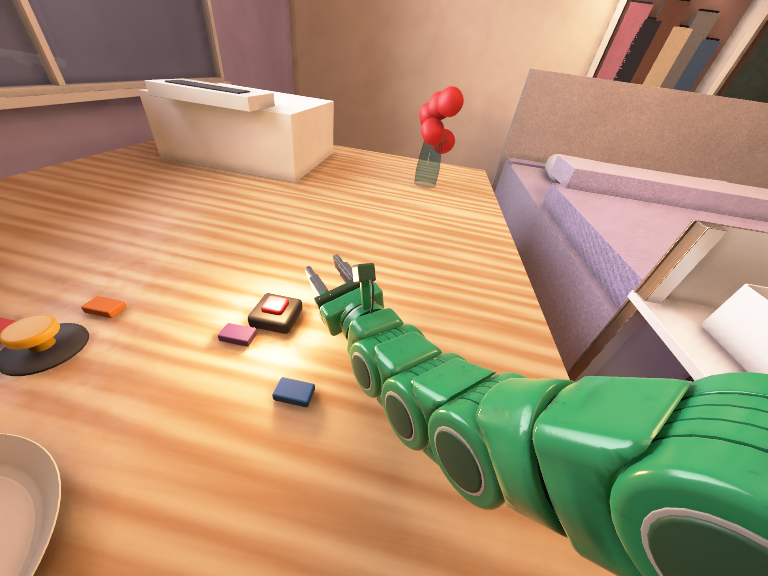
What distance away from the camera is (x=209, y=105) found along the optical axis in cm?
97.0

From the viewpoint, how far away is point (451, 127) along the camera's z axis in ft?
9.649

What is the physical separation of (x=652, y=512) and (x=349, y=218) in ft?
2.839

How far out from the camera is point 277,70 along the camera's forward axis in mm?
2601

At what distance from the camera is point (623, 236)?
1097 mm

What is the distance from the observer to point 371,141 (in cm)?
313.6

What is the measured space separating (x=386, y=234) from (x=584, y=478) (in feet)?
2.451

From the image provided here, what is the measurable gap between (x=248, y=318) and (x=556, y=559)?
514 mm

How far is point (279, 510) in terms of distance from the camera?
1.046 ft

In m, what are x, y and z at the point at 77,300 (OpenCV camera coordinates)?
(-0.541, 0.022, 0.518)

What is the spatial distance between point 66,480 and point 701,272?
966mm

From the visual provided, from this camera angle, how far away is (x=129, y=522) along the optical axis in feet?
0.975

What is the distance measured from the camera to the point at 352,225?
2.843 ft

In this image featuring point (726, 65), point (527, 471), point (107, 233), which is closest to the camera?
point (527, 471)

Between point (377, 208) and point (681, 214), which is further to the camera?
point (681, 214)

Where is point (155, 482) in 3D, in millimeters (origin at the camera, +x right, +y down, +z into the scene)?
(-253, 216, 325)

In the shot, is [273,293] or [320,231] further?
[320,231]

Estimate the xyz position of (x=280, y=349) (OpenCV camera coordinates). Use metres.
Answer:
(-0.171, 0.102, 0.486)

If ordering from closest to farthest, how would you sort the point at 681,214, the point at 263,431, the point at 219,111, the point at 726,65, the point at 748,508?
the point at 748,508
the point at 263,431
the point at 219,111
the point at 681,214
the point at 726,65

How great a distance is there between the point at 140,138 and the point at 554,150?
9.021ft

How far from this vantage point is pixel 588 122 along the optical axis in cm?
219.8

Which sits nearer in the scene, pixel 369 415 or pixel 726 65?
pixel 369 415

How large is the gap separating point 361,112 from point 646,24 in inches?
95.45
